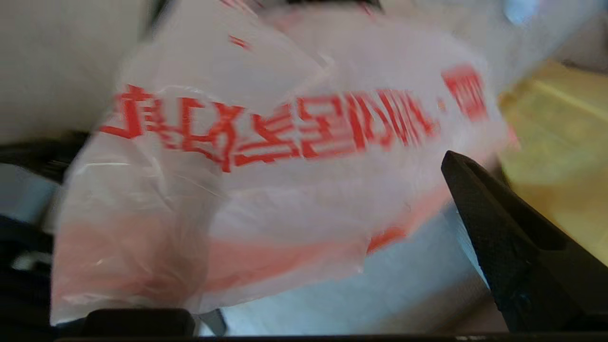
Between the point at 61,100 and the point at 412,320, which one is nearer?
the point at 61,100

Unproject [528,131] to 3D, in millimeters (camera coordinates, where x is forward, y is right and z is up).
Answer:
(560, 414, 74)

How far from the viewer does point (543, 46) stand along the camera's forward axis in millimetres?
581

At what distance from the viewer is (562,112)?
1.688 feet

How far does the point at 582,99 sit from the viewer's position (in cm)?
49.2

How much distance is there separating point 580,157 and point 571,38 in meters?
0.266

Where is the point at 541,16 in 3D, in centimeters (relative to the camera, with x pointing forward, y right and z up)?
(54.9, 42.9, 28.1)

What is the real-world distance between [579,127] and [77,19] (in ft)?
2.736

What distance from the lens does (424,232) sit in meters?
0.749

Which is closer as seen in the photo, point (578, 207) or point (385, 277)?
point (578, 207)

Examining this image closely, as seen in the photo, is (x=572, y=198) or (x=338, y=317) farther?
(x=338, y=317)

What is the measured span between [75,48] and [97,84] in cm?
6.3

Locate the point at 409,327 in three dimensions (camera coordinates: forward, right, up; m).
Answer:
(0.880, 0.304, -0.451)

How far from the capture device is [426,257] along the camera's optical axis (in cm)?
76.8

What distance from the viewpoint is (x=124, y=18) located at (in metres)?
0.501

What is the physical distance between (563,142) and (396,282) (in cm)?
48.2

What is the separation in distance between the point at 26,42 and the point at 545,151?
0.908 metres

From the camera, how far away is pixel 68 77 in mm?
543

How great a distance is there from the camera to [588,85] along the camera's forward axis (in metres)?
0.500

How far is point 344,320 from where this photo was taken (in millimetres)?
855

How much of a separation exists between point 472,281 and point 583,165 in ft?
1.512
